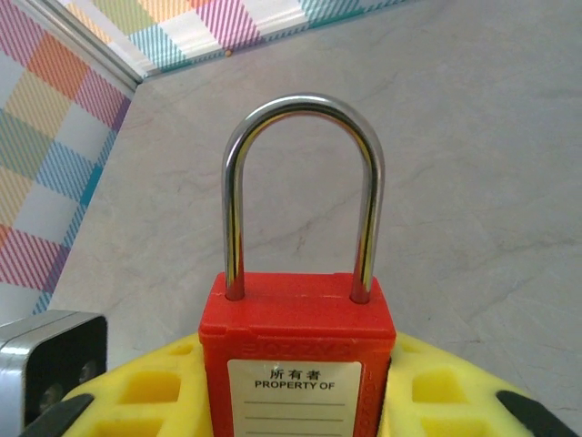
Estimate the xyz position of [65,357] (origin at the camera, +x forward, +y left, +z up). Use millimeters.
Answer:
(121, 76, -47)

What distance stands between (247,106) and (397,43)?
228 millimetres

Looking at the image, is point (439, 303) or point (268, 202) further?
point (268, 202)

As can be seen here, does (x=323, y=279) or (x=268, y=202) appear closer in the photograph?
(x=323, y=279)

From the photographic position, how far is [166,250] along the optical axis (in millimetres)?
502

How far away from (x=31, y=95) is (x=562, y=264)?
2.590ft

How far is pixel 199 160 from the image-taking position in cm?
54.8

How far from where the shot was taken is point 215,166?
526 millimetres

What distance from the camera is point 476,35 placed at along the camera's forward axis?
1.338 feet

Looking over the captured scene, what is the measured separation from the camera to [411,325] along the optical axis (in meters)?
0.319

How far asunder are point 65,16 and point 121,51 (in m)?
0.102

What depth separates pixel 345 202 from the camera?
0.401m

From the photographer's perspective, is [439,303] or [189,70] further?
[189,70]

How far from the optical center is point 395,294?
336 millimetres

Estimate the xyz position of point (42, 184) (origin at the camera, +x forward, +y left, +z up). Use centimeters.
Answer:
(63.1, 43.6, 6.3)

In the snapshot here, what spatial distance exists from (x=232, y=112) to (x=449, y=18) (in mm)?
321

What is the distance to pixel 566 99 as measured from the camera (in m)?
0.333
